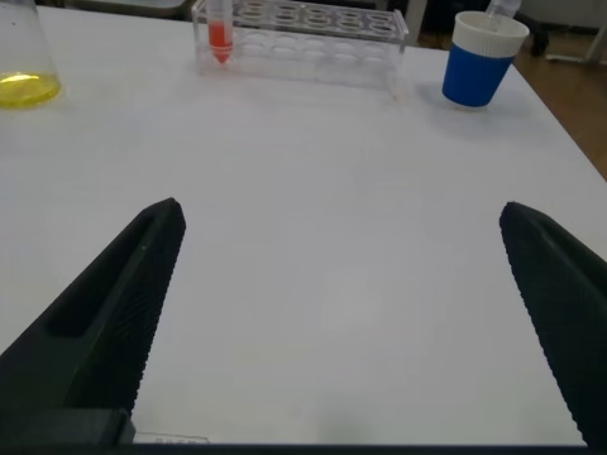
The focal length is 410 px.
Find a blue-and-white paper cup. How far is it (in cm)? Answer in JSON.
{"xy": [487, 44], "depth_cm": 42.5}
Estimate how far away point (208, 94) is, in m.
0.460
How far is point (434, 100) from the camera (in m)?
0.497
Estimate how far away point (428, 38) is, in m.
2.802
